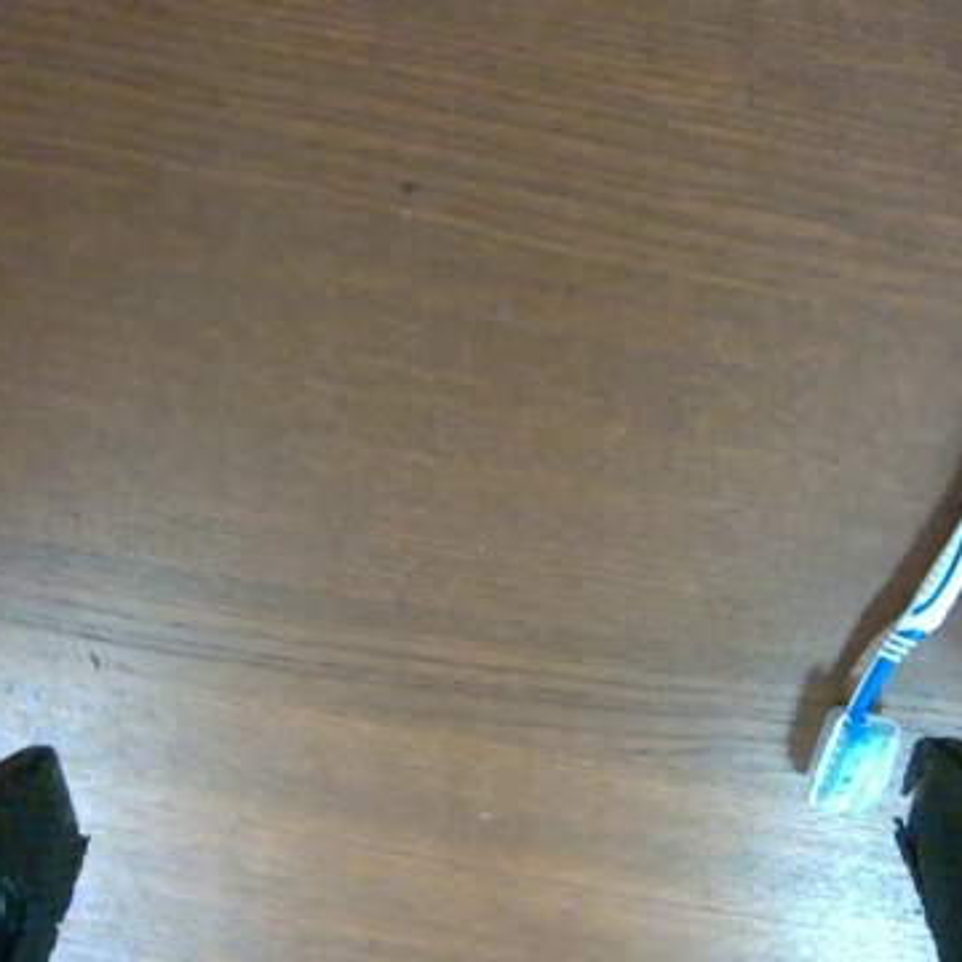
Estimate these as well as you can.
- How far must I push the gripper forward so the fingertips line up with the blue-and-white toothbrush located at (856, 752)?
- Looks like 0.161 m.
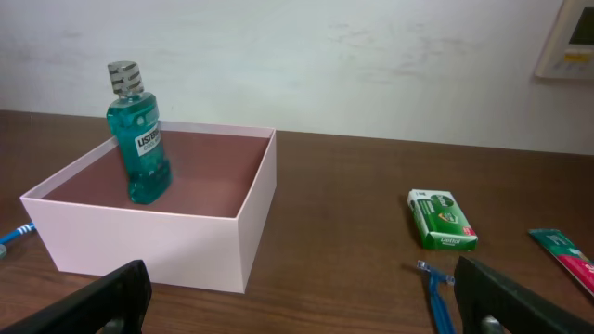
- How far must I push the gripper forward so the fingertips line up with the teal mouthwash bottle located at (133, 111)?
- Looks like 0.262 m.
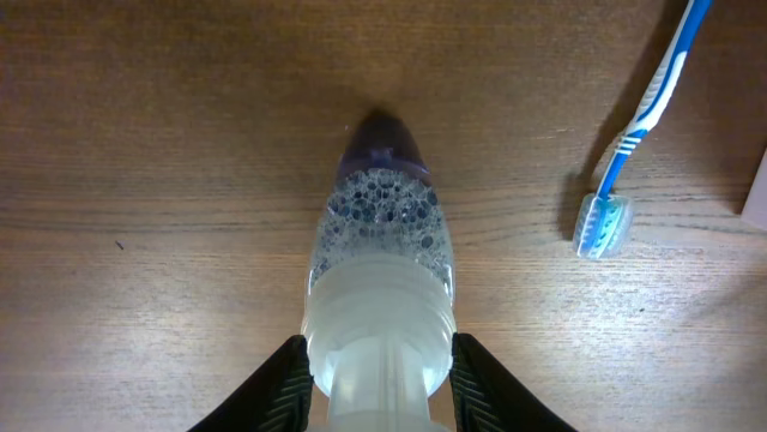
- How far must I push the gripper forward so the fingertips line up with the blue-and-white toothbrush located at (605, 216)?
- Looks like 0.114 m.
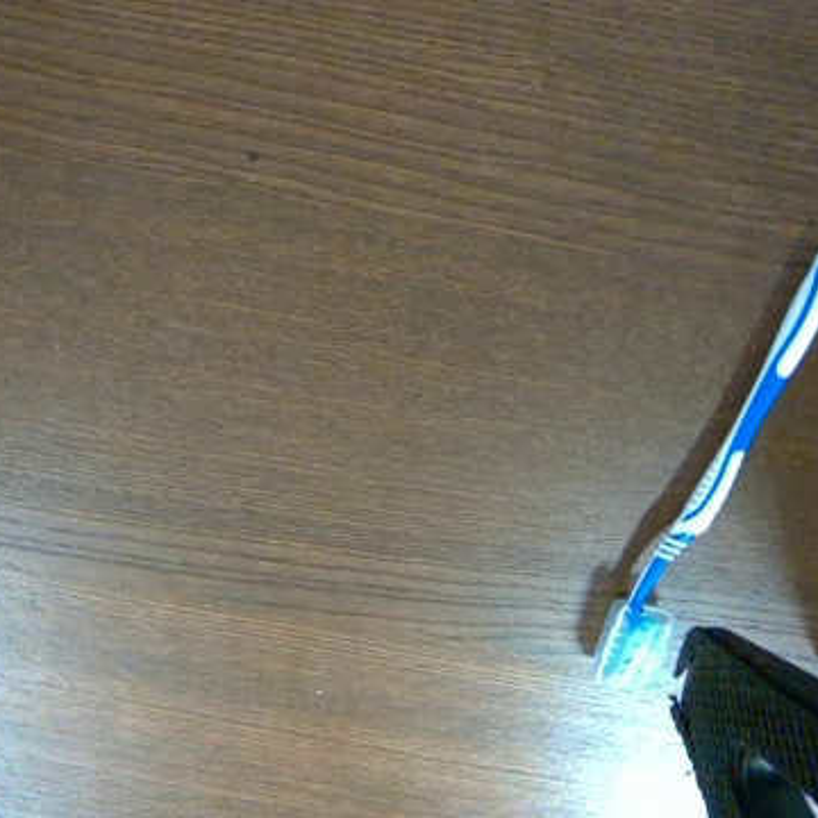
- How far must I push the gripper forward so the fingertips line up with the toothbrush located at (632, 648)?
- Looks like 0.158 m.
